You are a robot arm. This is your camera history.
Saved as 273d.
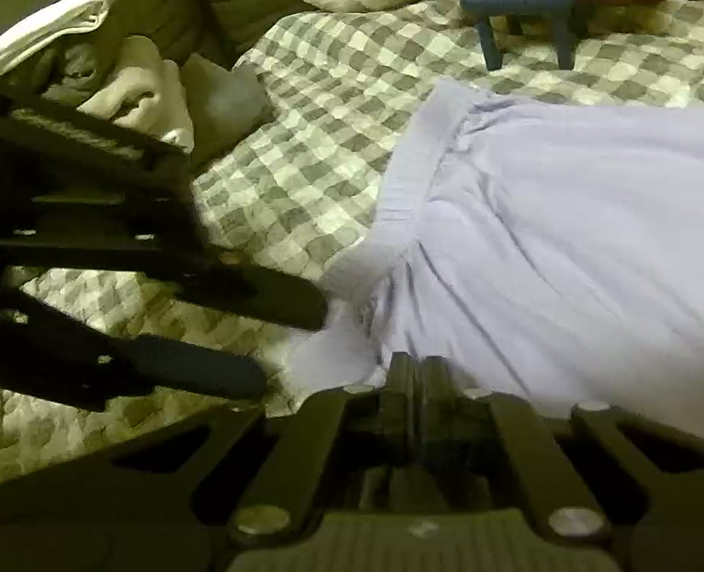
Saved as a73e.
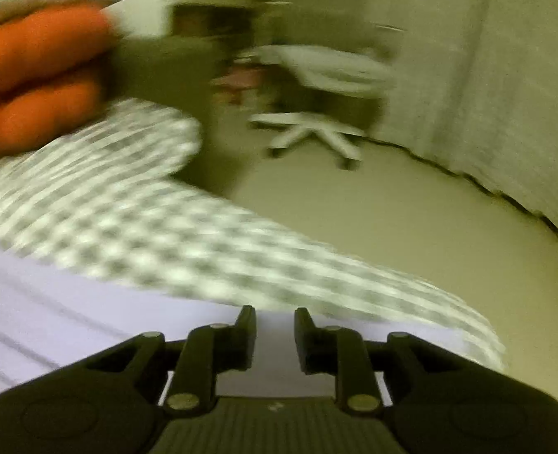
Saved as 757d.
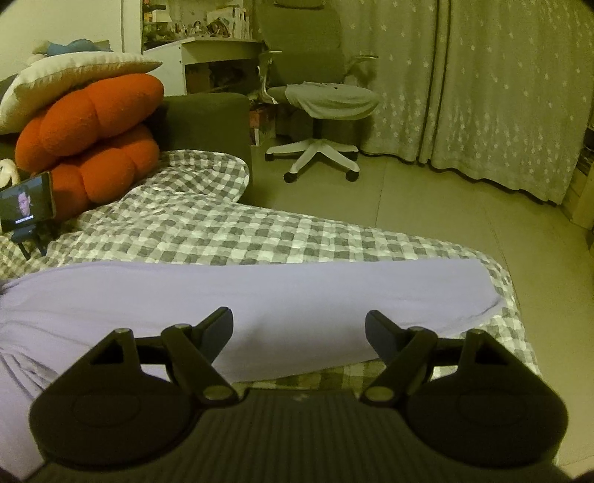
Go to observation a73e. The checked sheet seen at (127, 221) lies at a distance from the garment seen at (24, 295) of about 4.9 inches.
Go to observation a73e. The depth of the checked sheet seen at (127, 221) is 10.6 inches.
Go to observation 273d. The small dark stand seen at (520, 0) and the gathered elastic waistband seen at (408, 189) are 5.8 inches apart.
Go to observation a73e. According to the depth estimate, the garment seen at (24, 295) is 6.9 inches from the camera.
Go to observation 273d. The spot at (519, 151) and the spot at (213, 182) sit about 8.8 inches from each other.
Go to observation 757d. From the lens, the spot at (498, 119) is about 47.5 inches away.
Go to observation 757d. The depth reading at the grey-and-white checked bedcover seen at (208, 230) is 14.1 inches.
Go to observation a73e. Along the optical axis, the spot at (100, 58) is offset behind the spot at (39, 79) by 4.6 inches.
